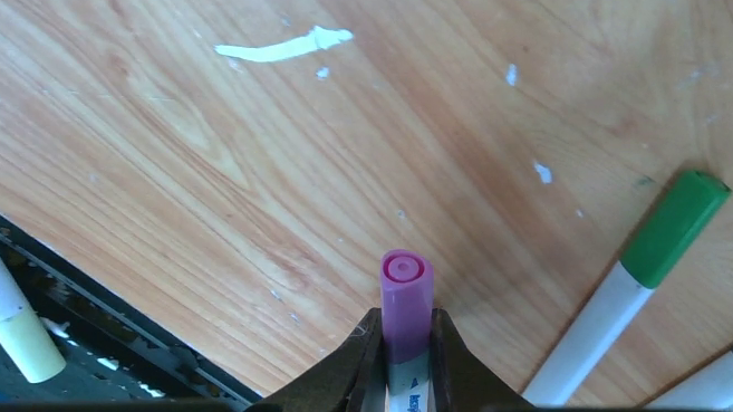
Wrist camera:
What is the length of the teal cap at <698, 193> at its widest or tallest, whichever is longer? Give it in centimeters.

3.1 centimeters.

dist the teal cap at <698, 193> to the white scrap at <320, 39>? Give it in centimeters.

9.7 centimeters.

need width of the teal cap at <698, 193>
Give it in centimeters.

1.2 centimeters.

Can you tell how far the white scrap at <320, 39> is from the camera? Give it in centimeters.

11.2 centimeters.

